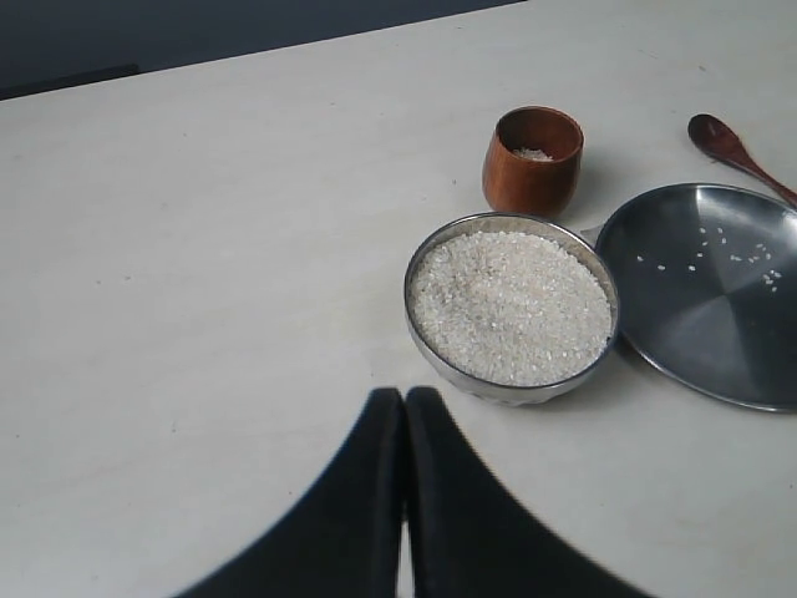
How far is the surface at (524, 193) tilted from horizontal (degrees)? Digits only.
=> 87
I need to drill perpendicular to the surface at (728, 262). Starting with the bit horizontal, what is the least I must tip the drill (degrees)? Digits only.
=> 80
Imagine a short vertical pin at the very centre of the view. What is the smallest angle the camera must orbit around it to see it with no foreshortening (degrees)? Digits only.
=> 55
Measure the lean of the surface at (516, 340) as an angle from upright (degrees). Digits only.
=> 80
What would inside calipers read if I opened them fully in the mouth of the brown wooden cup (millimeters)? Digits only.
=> 66
